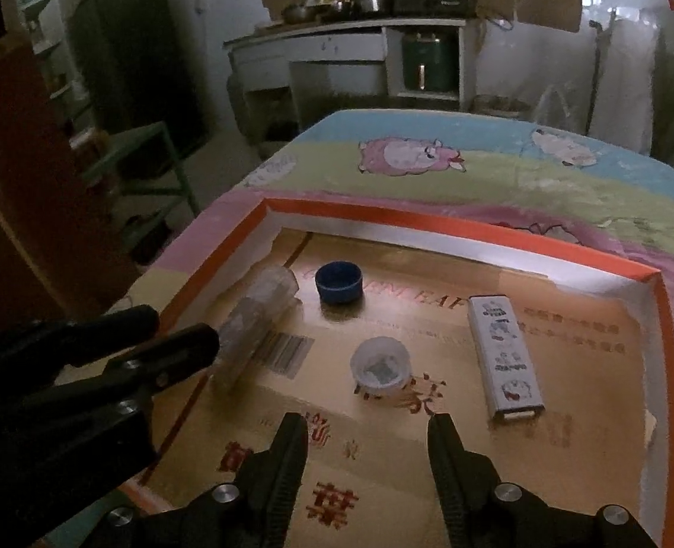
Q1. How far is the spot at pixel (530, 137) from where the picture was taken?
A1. approximately 39.6 cm

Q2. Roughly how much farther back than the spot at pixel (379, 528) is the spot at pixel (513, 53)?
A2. approximately 130.8 cm

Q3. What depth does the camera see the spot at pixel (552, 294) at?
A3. approximately 20.6 cm

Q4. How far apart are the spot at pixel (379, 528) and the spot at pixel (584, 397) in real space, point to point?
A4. approximately 12.4 cm

